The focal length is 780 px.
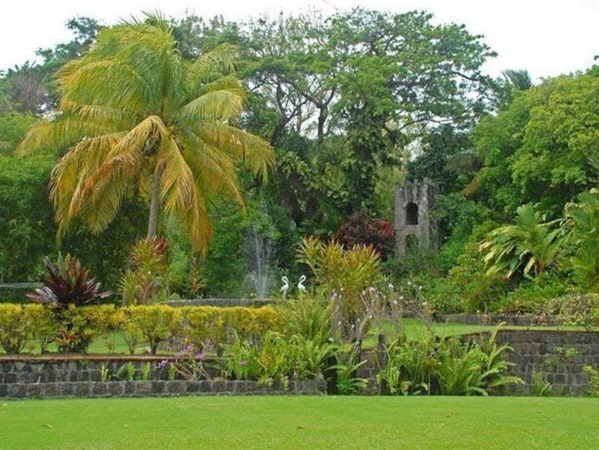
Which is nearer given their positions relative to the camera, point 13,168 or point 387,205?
point 13,168

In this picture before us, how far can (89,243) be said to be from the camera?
22.9 m

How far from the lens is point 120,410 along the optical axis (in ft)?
29.9

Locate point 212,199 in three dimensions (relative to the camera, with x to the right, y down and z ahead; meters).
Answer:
(-2.64, -0.77, 23.61)

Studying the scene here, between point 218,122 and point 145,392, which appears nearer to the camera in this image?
point 145,392

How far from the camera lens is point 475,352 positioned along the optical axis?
1319 centimetres

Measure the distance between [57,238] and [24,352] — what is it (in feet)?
28.1

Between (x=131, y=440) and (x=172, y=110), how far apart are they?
49.3 ft

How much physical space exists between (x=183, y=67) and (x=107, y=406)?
13.3m

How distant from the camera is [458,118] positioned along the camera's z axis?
110 feet

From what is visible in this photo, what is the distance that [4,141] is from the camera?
24.6 metres

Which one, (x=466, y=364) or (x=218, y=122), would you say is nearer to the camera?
(x=466, y=364)

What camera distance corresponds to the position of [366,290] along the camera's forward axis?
50.1 feet

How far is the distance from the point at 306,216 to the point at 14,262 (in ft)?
48.2

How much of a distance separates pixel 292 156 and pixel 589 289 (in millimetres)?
14222

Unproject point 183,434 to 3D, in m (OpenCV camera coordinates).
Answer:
(-1.07, 1.94, 7.23)

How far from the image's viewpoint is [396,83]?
3334 centimetres

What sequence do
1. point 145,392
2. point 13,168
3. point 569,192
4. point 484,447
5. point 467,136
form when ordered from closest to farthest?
point 484,447
point 145,392
point 13,168
point 569,192
point 467,136

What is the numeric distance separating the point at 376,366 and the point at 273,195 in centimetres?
1978

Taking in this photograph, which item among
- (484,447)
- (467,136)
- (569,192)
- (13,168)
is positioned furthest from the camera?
(467,136)

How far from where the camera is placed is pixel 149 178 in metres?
22.7

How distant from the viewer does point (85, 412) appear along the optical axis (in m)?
8.88

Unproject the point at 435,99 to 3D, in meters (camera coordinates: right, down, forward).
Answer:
(5.85, -5.39, 33.34)
